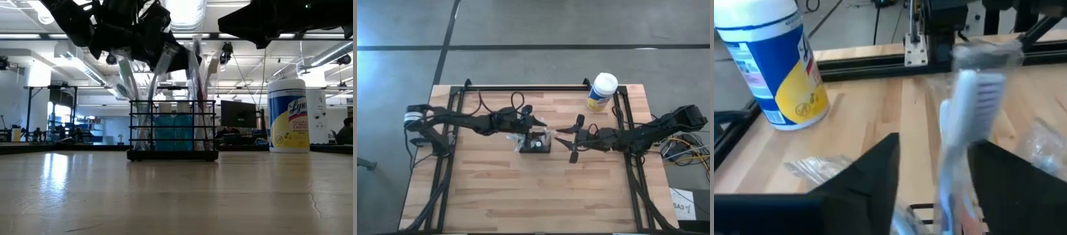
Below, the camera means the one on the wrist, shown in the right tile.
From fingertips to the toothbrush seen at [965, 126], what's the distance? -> 1.6 cm.
